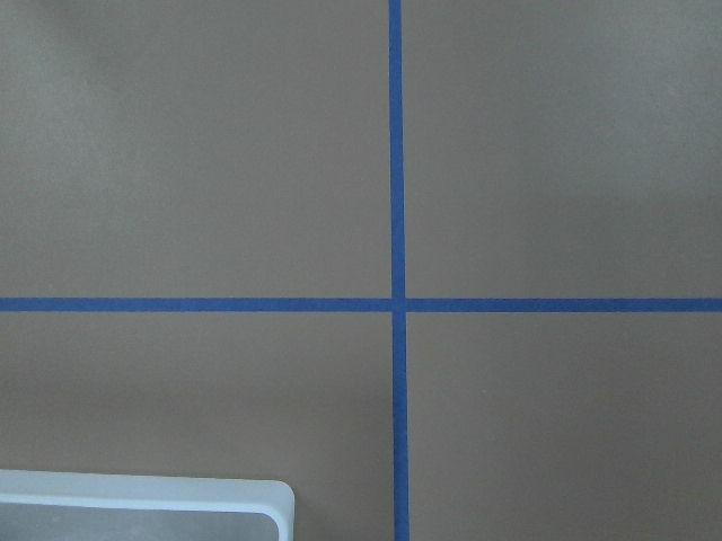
**What is the depth value of the surface at (433, 441), in inches? Leave out the unit.**
14.2

**Can you tell how far the surface at (678, 72) is from the camera, in inches? Leave out the unit.**
16.1

**Camera distance of the surface at (359, 97), in inches? Leave out the unit.**
16.0

**I'd like the distance from the camera to the surface at (684, 356). [inches] Leave out the unit.**
14.6

**Find the distance between the surface at (661, 73) and the surface at (433, 441). [inches] Leave out the unit.**
13.1

**Tell me how far into the scene the surface at (235, 312) sits, measured from the camera. [inches] Leave out the unit.**
14.9

**Range to the surface at (84, 120), in inches? Leave out the unit.**
15.9

**the depth at the surface at (661, 73), in inches? Leave out the unit.**
16.1

